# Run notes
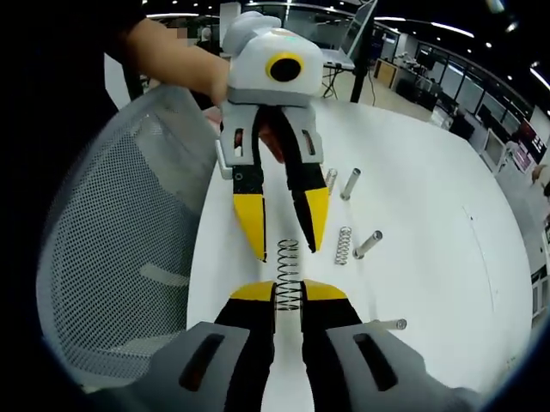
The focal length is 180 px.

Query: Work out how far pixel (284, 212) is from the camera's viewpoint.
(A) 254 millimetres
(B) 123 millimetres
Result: (A)
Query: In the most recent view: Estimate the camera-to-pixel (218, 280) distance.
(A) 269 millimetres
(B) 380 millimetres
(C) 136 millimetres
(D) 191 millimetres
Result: (D)
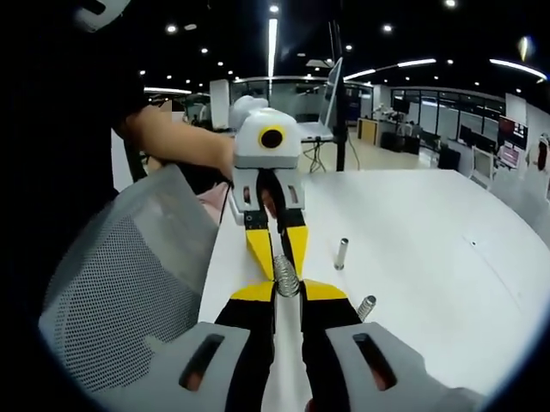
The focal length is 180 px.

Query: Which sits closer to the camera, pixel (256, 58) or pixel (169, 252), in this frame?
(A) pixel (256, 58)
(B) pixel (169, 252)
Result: (B)
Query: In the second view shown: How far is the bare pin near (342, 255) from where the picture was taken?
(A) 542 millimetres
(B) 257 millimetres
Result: (B)
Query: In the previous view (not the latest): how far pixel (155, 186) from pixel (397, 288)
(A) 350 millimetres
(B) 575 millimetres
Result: (A)
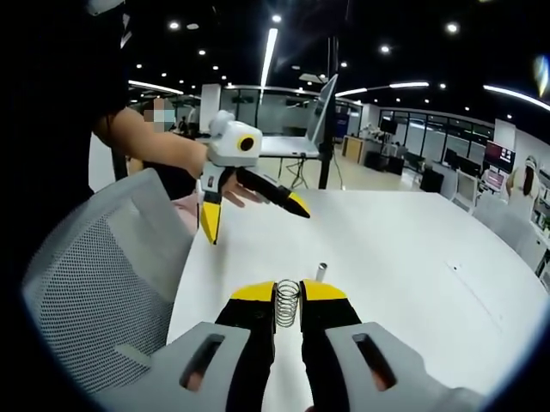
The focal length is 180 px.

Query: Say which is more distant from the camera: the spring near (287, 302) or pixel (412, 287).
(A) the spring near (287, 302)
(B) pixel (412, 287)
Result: (B)
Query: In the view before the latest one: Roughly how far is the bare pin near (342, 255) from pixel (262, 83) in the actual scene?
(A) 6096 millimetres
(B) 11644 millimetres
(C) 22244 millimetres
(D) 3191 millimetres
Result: (A)
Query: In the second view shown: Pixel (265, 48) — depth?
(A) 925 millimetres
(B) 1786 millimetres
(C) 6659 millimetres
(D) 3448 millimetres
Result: (D)
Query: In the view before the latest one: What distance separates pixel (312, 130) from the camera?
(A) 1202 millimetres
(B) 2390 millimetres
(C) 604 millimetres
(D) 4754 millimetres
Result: (C)
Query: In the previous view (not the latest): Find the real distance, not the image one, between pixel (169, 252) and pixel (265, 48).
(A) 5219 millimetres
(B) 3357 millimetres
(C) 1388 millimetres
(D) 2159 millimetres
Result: (A)
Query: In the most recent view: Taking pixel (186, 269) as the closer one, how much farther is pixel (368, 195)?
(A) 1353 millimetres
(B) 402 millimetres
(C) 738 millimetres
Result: (B)
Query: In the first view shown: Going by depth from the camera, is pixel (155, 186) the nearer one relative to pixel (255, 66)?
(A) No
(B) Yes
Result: (A)
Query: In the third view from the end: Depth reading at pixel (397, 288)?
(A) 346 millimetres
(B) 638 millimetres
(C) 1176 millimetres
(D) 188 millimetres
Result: (D)
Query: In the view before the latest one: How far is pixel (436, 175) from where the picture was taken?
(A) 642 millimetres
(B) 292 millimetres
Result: (A)
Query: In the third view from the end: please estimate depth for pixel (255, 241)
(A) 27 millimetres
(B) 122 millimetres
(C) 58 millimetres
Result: (B)
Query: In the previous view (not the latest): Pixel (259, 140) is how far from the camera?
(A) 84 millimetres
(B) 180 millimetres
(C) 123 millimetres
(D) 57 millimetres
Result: (B)
